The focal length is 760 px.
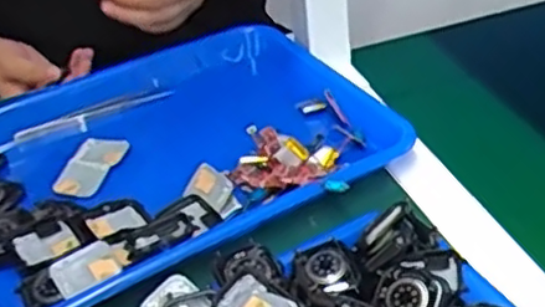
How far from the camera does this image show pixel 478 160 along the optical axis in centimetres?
78.4

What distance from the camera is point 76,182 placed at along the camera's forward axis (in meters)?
0.60

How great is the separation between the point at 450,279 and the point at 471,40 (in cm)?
41.0

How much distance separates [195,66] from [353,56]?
5.70 inches

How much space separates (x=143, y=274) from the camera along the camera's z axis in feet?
1.60

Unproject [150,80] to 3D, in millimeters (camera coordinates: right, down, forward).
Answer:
(-102, -61, 677)

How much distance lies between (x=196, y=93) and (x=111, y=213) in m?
0.17

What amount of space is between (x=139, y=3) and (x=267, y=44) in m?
0.12

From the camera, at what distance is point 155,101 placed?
0.68 m

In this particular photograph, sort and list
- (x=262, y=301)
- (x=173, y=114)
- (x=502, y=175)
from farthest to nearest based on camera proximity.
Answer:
(x=502, y=175) → (x=173, y=114) → (x=262, y=301)

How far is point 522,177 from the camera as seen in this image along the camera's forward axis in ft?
2.61

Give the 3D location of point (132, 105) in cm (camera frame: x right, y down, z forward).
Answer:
(-11.8, -4.0, 67.7)

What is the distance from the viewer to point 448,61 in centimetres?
78.2

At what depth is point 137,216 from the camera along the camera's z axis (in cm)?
56.0

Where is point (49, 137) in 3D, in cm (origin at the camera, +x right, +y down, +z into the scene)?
(-18.1, -1.2, 66.0)

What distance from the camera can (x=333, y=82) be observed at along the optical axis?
2.110 feet

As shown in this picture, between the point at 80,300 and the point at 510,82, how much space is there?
54.9 cm

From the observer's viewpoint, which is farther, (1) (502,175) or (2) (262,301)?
(1) (502,175)

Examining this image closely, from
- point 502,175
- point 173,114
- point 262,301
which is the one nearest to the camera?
point 262,301

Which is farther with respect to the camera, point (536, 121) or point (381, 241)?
point (536, 121)

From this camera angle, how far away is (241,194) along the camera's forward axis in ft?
1.85

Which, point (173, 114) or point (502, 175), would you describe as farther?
point (502, 175)

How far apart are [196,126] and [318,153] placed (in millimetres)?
143
